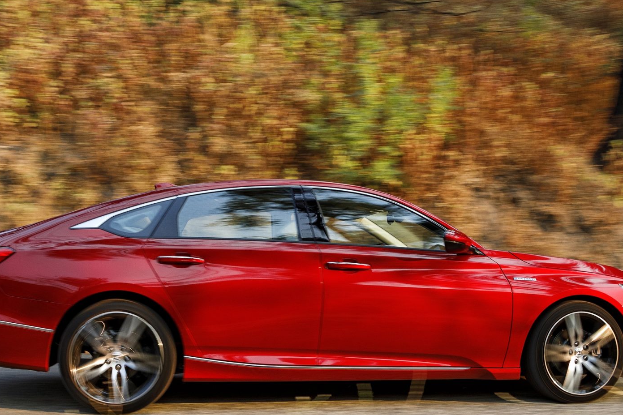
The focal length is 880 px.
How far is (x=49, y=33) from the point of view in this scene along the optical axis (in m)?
12.8

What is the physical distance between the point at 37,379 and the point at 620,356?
4.42 m

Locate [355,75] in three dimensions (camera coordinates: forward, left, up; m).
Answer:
(11.80, -0.58, 1.75)

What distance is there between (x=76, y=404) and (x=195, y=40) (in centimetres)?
767

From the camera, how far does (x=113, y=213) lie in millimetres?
6008

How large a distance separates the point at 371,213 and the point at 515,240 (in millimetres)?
4764

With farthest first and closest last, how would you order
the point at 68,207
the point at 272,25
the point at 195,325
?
the point at 272,25 → the point at 68,207 → the point at 195,325

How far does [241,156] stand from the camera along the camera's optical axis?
36.1ft

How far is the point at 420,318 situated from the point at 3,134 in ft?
23.6

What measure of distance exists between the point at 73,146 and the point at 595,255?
6.51 meters

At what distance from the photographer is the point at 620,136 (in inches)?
467

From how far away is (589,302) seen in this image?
20.7 feet

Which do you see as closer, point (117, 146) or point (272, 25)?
point (117, 146)

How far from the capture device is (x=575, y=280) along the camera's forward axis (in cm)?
627

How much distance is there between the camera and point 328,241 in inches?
237

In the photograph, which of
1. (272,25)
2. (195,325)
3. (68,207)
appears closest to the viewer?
(195,325)

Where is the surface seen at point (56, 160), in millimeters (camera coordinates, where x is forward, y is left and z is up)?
(10834, 3115, 568)

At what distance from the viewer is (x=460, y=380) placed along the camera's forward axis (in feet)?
23.3

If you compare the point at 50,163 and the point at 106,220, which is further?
the point at 50,163

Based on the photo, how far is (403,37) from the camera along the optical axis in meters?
14.4

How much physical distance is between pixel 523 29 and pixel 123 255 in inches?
448

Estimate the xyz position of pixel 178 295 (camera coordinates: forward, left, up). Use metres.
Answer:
(5.76, 0.86, -0.57)

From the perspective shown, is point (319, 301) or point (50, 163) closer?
point (319, 301)
